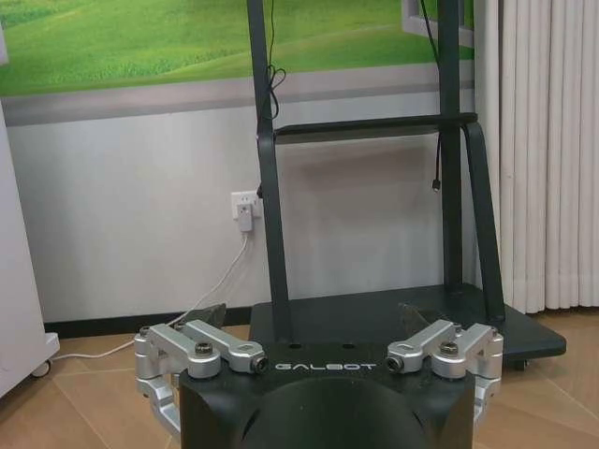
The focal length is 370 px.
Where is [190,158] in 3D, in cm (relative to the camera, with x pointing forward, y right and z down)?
(113.0, -32.2, -21.4)

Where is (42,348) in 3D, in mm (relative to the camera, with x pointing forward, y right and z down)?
(935, -648, 310)

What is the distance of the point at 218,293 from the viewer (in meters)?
1.198

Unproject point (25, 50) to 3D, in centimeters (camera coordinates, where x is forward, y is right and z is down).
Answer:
(106.8, -78.9, -52.3)

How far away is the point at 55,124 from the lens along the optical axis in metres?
1.103

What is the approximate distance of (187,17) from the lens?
1067mm

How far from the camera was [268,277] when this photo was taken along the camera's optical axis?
1193 millimetres

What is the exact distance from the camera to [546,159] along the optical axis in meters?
1.017

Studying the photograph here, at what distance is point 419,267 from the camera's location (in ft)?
3.947

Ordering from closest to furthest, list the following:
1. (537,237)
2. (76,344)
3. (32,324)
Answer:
(32,324) < (537,237) < (76,344)

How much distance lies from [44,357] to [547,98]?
1.502 meters

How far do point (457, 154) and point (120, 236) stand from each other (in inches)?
41.24

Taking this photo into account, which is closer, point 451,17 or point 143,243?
point 451,17

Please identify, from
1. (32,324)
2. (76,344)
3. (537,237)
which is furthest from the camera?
(76,344)

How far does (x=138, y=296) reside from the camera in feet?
3.917

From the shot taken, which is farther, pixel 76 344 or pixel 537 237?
pixel 76 344

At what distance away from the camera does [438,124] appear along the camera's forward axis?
2.890ft

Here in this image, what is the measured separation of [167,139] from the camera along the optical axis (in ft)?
3.673

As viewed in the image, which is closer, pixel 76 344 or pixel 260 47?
pixel 260 47

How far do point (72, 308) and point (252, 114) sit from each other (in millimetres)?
858

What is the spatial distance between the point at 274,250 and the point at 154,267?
51.7 centimetres

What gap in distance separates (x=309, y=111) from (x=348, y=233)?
0.399 m

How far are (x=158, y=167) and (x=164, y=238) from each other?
22.4cm
